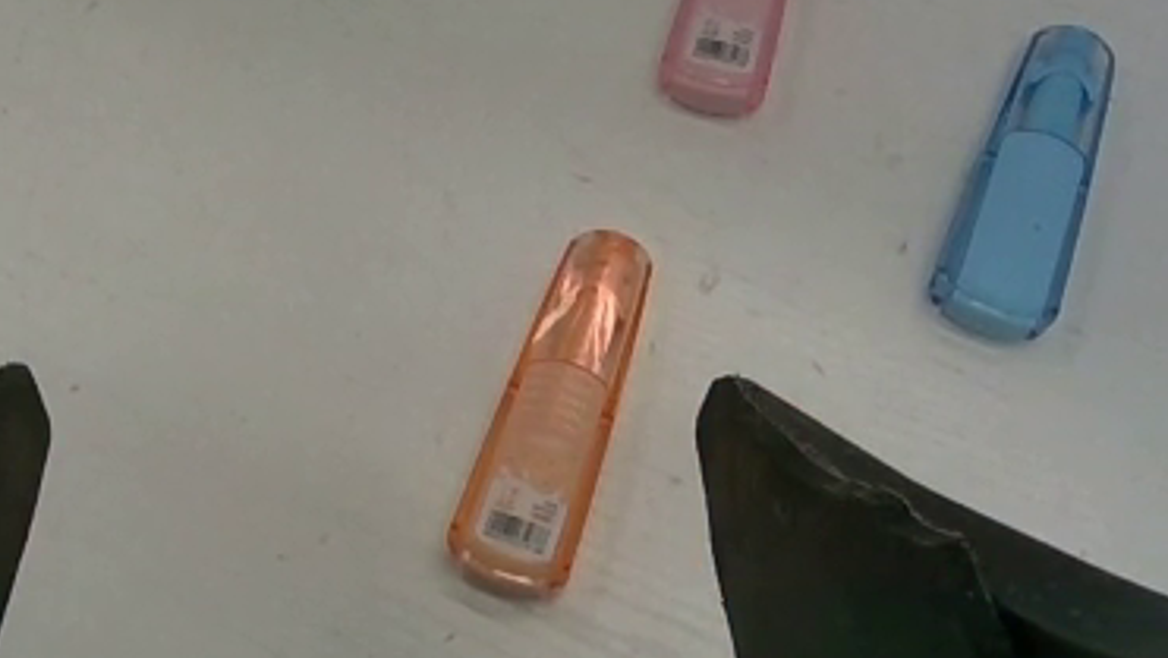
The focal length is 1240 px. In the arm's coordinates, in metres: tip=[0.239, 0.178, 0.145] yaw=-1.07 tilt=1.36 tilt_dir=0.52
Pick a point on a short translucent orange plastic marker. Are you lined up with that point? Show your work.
Short translucent orange plastic marker: at (521, 521)
Spot straight below the gripper: (440, 620)
Error right in the picture ≈ 0.018 m
Error up in the picture ≈ 0.018 m
Picture right, in the arm's axes = (cos(yaw), sin(yaw)) = (cos(-1.07), sin(-1.07)) = (0.480, -0.877)
Picture up, in the arm's axes = (-sin(yaw), cos(yaw)) = (0.877, 0.480)
Move = error right × picture right + error up × picture up = 0.018 × (0.480, -0.877) + 0.018 × (0.877, 0.480) = (0.024, -0.007) m
Target = tip + move = (0.239, 0.178) + (0.024, -0.007) = (0.263, 0.171) m
Length of the move = √(0.024² + (-0.007)²) = 0.025 m
Lined up (within 0.02 m)? 0.025 ≥ 0.02, so no
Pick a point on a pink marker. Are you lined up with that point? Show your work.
Pink marker: at (728, 14)
Spot straight below the gripper: (440, 620)
Error right in the picture ≈ 0.072 m
Error up in the picture ≈ 0.143 m
Picture right, in the arm's axes = (cos(yaw), sin(yaw)) = (cos(-1.07), sin(-1.07)) = (0.480, -0.877)
Picture up, in the arm's axes = (-sin(yaw), cos(yaw)) = (0.877, 0.480)
Move = error right × picture right + error up × picture up = 0.072 × (0.480, -0.877) + 0.143 × (0.877, 0.480) = (0.160, 0.005) m
Target = tip + move = (0.239, 0.178) + (0.160, 0.005) = (0.399, 0.183) m
Length of the move = √(0.160² + 0.005²) = 0.160 m
Lined up (within 0.02 m)? 0.160 ≥ 0.02, so no
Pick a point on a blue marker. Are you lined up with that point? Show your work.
Blue marker: at (1002, 269)
Spot straight below the gripper: (440, 620)
Error right in the picture ≈ 0.126 m
Error up in the picture ≈ 0.072 m
Picture right, in the arm's axes = (cos(yaw), sin(yaw)) = (cos(-1.07), sin(-1.07)) = (0.480, -0.877)
Picture up, in the arm's axes = (-sin(yaw), cos(yaw)) = (0.877, 0.480)
Move = error right × picture right + error up × picture up = 0.126 × (0.480, -0.877) + 0.072 × (0.877, 0.480) = (0.124, -0.076) m
Target = tip + move = (0.239, 0.178) + (0.124, -0.076) = (0.363, 0.102) m
Length of the move = √(0.124² + (-0.076)²) = 0.145 m
Lined up (within 0.02 m)? 0.145 ≥ 0.02, so no
